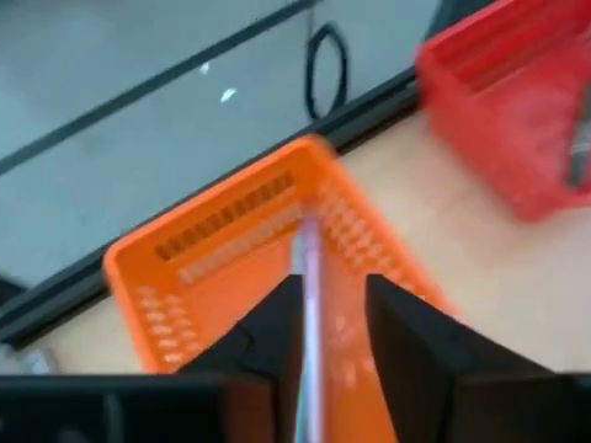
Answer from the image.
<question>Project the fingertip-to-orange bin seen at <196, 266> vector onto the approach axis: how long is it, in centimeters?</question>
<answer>around 9.5 centimetres</answer>
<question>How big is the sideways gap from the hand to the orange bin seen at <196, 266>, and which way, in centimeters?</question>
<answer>left: 6.5 centimetres</answer>
